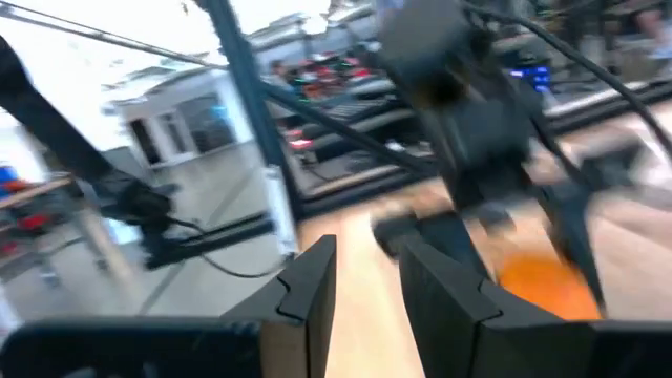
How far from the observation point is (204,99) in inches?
146.08

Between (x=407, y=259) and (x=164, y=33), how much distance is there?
165.72 inches

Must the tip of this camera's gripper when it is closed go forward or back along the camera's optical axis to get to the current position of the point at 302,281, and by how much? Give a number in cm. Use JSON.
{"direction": "back", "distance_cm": 3.6}

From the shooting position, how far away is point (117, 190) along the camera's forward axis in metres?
0.542

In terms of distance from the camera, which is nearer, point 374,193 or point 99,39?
point 374,193

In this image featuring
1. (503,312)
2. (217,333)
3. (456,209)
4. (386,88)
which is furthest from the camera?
(386,88)

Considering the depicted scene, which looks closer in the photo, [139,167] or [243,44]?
[243,44]

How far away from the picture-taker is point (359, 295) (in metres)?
0.337

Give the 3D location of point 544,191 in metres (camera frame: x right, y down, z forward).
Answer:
(0.132, 0.000, 0.215)

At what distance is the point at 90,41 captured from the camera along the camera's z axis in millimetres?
3289

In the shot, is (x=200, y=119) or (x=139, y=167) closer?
(x=139, y=167)

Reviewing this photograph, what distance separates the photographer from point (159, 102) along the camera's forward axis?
3605 mm

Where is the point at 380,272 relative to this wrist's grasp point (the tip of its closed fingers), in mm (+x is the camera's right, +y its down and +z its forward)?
(37, 67, 253)

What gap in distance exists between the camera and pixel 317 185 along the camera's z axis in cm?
64.2

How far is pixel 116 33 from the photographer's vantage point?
336.3cm

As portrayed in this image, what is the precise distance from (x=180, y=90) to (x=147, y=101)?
0.345 m

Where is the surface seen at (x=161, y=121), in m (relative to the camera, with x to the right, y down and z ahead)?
(-1.870, -0.753, 3.646)

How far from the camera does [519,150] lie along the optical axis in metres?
0.203

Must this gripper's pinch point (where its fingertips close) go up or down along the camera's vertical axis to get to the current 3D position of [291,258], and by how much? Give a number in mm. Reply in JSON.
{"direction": "down", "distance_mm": 72}

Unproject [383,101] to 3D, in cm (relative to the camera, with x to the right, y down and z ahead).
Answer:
(13.6, -25.7, 97.4)

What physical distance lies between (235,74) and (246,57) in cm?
2.9

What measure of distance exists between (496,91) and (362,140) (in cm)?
35.8

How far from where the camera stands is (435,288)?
76mm

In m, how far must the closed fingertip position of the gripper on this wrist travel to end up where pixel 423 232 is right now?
0.135

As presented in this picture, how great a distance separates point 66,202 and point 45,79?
1169mm

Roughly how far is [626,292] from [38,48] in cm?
438.8

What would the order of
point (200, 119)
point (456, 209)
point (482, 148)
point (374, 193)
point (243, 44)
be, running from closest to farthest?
point (482, 148) < point (456, 209) < point (243, 44) < point (374, 193) < point (200, 119)
